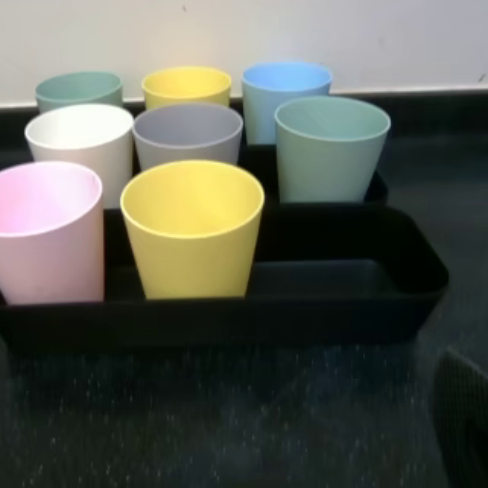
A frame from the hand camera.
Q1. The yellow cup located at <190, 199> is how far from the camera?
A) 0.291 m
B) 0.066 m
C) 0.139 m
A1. A

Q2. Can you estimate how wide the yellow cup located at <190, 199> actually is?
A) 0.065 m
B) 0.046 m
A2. A

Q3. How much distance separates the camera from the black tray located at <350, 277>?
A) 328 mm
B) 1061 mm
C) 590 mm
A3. A

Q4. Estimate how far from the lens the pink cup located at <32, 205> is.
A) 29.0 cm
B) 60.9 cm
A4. A

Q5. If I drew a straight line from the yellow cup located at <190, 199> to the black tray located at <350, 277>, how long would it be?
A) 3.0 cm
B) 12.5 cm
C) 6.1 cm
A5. B

